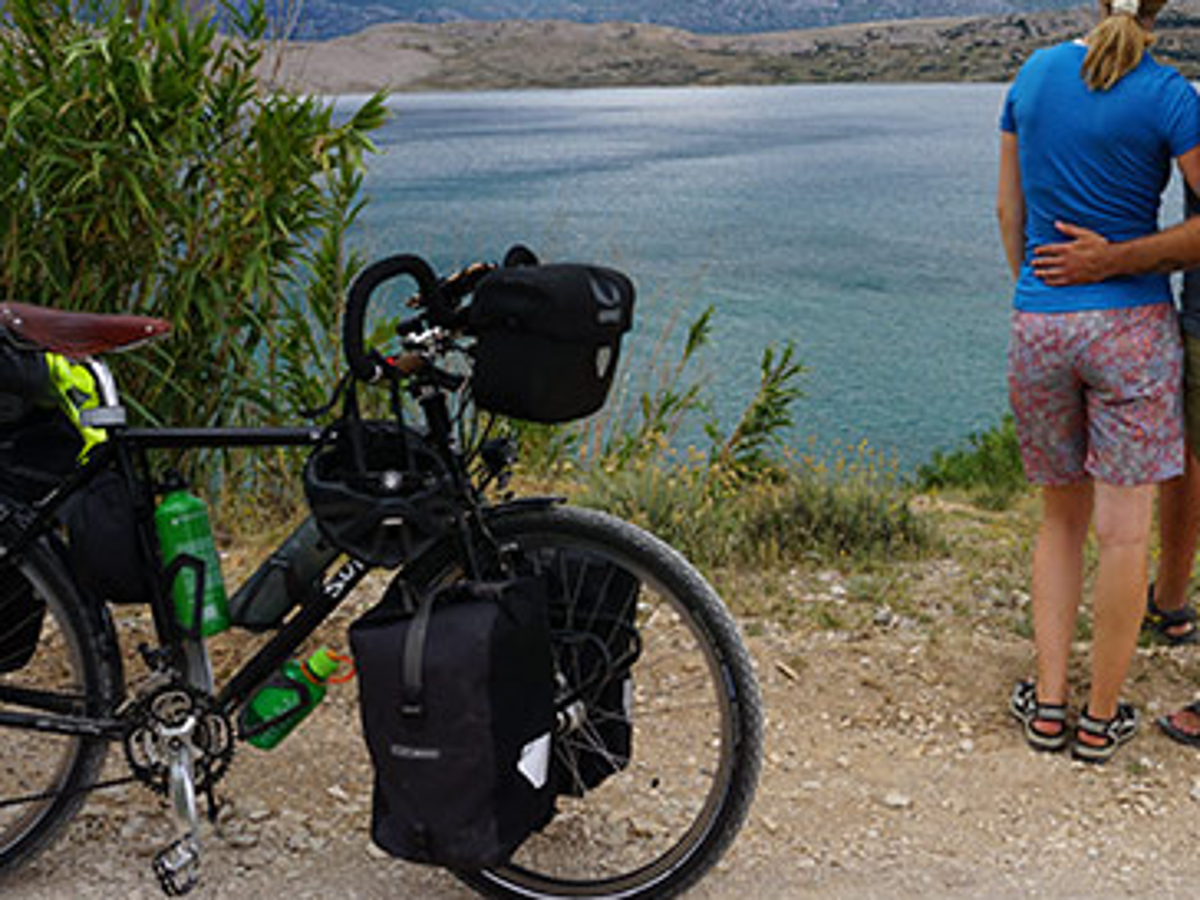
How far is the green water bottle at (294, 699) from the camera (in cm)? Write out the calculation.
Edge pixels: (335, 650), (244, 743)
Actual span ≈ 28.0 cm
Span in pixels = sqrt((335 - 244)^2 + (743 - 650)^2) = 130 px
Focal length ≈ 1370 px
Depth = focal length * actual span / span in pixels = 1370 * 28.0 / 130 = 295.1 cm
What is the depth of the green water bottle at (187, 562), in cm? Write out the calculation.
Edge pixels: (175, 487), (209, 637)
Actual span ≈ 32.9 cm
Span in pixels = sqrt((209 - 175)^2 + (637 - 487)^2) = 154 px
Depth = focal length * actual span / span in pixels = 1370 * 32.9 / 154 = 292.7 cm
